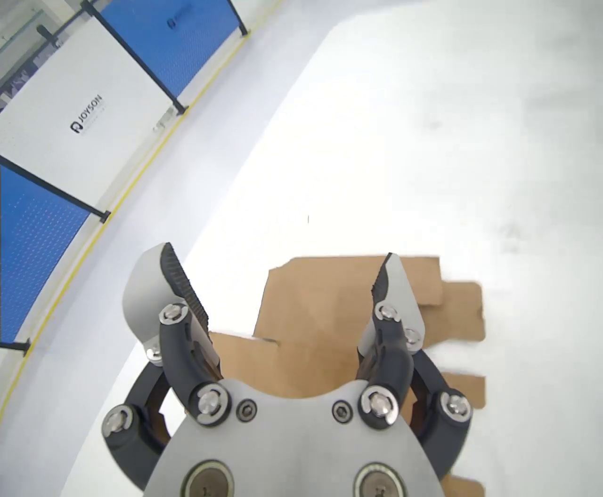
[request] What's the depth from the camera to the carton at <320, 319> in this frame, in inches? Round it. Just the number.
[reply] 7
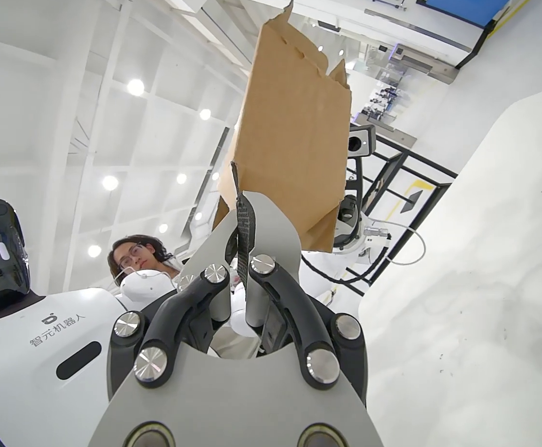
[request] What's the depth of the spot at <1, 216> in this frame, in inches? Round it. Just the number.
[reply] 15
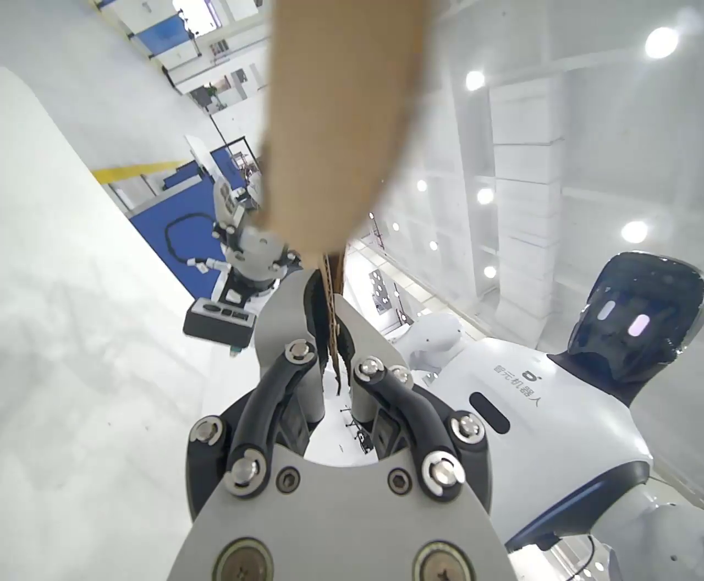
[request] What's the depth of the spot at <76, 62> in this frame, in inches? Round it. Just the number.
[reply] 80
